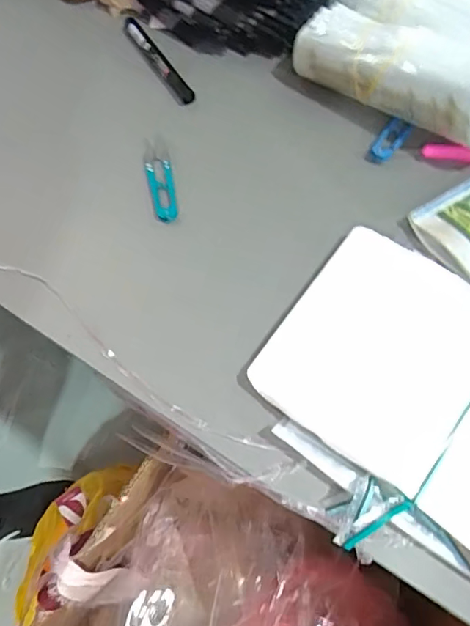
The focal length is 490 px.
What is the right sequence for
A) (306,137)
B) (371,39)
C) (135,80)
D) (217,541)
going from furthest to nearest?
1. (217,541)
2. (135,80)
3. (306,137)
4. (371,39)

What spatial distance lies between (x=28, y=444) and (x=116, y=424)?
202mm

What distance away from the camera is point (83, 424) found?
107.6 cm

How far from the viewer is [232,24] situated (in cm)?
51.0

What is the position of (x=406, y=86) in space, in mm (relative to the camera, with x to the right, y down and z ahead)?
(157, -207, 443)

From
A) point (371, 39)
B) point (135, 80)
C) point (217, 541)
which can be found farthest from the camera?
point (217, 541)

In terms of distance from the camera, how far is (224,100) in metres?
0.509

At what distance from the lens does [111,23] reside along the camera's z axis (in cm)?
55.7

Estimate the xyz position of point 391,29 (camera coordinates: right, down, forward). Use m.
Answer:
(0.148, -0.267, 0.455)

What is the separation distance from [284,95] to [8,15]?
376 mm

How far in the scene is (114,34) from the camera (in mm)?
556

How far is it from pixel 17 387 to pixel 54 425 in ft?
0.428

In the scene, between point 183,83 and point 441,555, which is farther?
point 183,83

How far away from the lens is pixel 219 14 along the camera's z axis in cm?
51.5

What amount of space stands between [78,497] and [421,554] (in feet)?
2.169

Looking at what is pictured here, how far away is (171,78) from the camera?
20.16 inches

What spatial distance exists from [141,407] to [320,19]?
1.318 ft

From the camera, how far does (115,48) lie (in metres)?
0.560

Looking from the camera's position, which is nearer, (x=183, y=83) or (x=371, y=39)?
(x=371, y=39)

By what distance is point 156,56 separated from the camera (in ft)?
1.703

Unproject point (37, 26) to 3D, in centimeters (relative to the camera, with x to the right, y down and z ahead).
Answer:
(-24.6, -35.6, 59.8)

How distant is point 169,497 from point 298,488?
1.140 feet

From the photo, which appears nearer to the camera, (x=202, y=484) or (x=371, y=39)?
(x=371, y=39)
